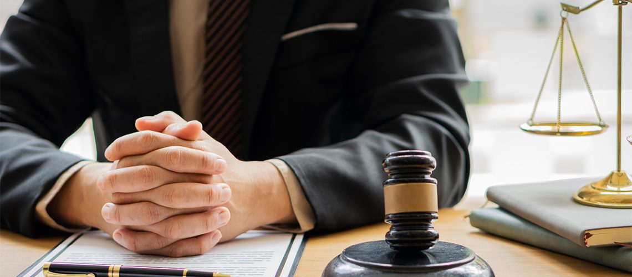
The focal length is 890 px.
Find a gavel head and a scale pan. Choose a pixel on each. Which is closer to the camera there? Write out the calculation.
Gavel head: at (411, 199), depth ≈ 74.1 cm
Scale pan: at (564, 128), depth ≈ 90.2 cm
Compare the depths: 74.1 < 90.2
Closer to the camera: gavel head
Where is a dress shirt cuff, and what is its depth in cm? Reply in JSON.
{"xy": [52, 195], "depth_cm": 96.0}
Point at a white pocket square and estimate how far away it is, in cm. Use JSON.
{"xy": [321, 28], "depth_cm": 123.2}
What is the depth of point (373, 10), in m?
1.249
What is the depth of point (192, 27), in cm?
123.0
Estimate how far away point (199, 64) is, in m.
1.231
